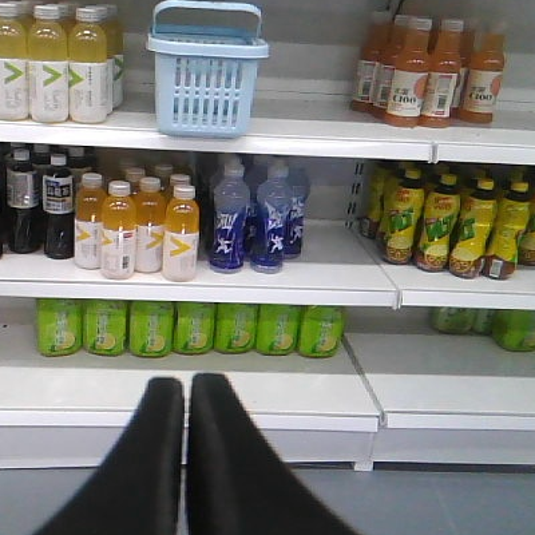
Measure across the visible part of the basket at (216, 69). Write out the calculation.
Real span ~ 16.5 cm
Edges: (155, 67), (257, 71)
Span in pixels = sqrt((257 - 155)**2 + (71 - 67)**2) = 102 px
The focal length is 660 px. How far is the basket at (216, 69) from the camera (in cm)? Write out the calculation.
Depth = focal length * real span / span in pixels = 660 * 16.5 / 102 = 106.8 cm
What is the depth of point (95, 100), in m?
1.131
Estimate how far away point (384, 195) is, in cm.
143.7
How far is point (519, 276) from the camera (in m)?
1.400
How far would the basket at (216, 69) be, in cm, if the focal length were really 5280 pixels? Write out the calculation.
Depth = focal length * real span / span in pixels = 5280 * 16.5 / 102 = 854.1 cm
